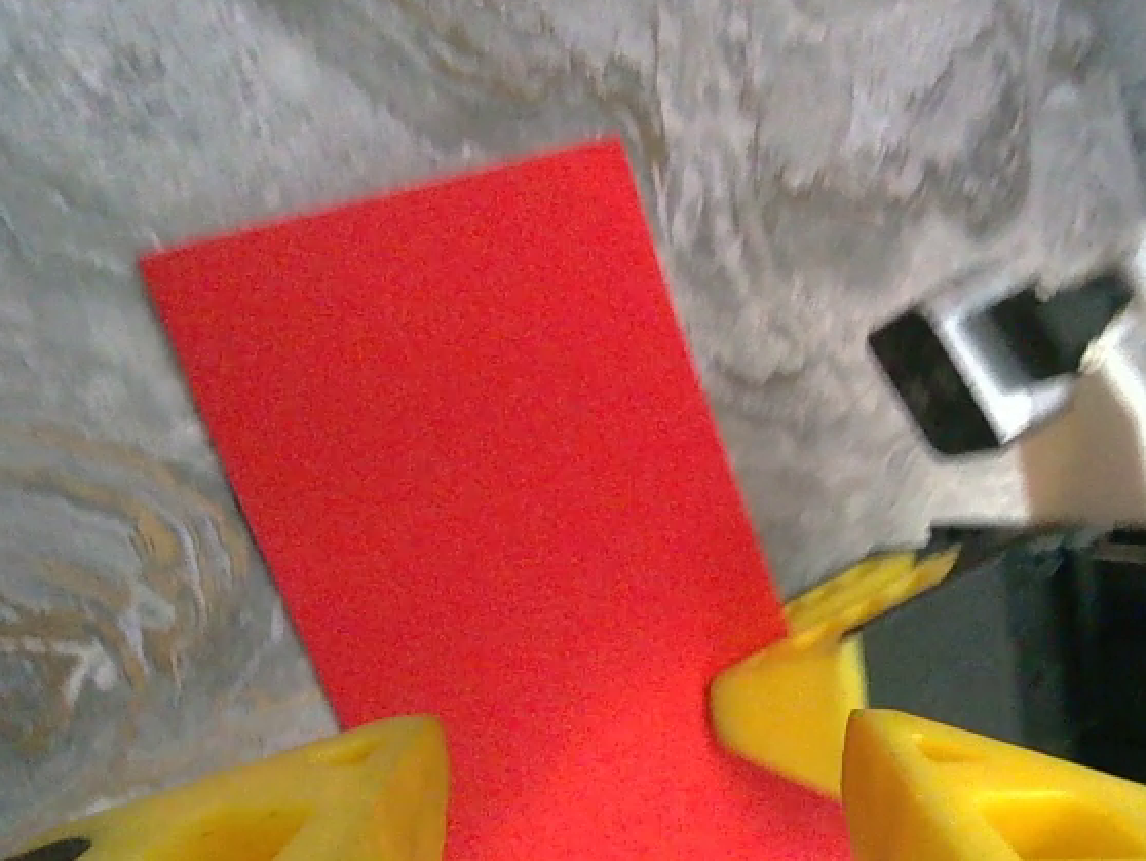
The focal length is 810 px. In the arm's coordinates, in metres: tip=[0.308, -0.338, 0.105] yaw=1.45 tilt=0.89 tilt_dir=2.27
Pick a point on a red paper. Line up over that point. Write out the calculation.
Red paper: pixel (452, 407)
Spot straight below the gripper: (362, 687)
Error right in the picture ~ 0.014 m
Error up in the picture ~ 0.057 m
Picture right, in the arm's axes = (cos(yaw), sin(yaw)) = (cos(1.45), sin(1.45)) = (0.121, 0.993)
Picture up, in the arm's axes = (-sin(yaw), cos(yaw)) = (-0.993, 0.121)
Move = error right * picture right + error up * picture up = 0.014 * (0.121, 0.993) + 0.057 * (-0.993, 0.121) = (-0.055, 0.021) m
New position = tip + move = (0.308, -0.338) + (-0.055, 0.021) = (0.253, -0.317) m
Length of the move = sqrt((-0.055)**2 + 0.021**2) = 0.059 m
Lined up to begin with (within 0.02 m)? 0.059 >= 0.02, so no
